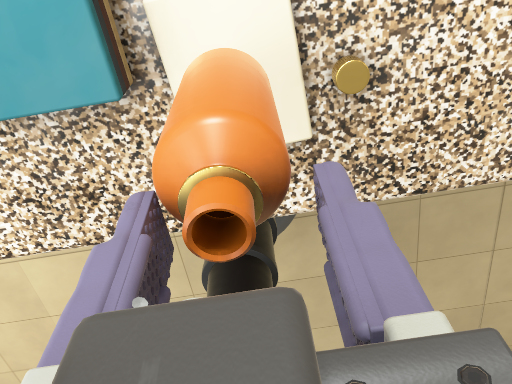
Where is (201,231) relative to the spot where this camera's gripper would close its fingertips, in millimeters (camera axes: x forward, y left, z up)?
(-33, 10, -6)

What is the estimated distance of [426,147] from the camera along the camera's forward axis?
36.3cm

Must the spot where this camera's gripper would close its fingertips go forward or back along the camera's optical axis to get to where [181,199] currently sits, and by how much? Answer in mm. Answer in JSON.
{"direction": "back", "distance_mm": 32}

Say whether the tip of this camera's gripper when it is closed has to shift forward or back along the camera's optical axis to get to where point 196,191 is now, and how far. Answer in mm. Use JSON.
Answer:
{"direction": "back", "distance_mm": 38}

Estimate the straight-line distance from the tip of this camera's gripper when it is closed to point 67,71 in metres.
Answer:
0.186

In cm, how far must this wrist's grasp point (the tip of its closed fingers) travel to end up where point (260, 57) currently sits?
18.2

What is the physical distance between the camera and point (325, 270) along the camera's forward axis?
136mm

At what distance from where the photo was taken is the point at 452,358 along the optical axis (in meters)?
0.066

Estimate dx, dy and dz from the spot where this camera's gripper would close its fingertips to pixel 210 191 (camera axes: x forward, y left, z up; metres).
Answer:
(-0.042, 0.007, 0.006)

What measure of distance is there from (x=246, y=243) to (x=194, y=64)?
0.375 feet

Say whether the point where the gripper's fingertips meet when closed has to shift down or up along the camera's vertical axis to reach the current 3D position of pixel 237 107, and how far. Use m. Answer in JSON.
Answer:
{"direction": "up", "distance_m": 0.034}

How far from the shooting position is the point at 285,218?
47.20 inches

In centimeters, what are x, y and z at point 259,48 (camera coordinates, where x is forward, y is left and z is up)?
(30.3, -0.3, 10.4)

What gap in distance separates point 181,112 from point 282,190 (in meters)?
0.043

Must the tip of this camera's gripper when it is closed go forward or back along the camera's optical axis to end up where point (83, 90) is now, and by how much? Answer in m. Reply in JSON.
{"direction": "forward", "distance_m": 0.123}

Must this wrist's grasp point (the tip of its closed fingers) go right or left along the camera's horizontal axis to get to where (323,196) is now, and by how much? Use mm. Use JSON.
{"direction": "right", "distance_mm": 27}

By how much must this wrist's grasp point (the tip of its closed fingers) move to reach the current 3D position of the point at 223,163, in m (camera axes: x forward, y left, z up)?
(-0.031, 0.004, 0.015)

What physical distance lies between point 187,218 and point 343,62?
23.9 cm

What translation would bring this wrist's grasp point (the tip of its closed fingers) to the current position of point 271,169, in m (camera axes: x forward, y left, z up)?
(-0.023, -0.011, 0.013)

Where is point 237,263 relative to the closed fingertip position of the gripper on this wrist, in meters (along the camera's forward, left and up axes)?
(0.566, 0.026, -0.118)
